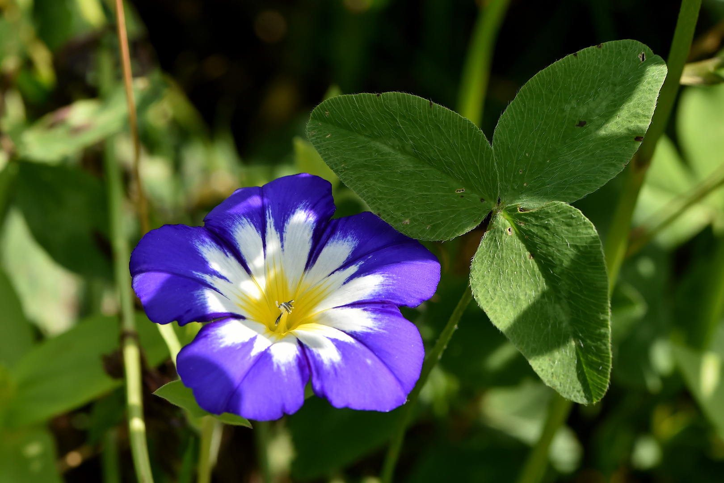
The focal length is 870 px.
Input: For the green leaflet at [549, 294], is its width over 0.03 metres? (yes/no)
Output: No
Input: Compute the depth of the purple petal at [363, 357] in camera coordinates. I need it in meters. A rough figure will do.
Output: Approximately 0.10 metres
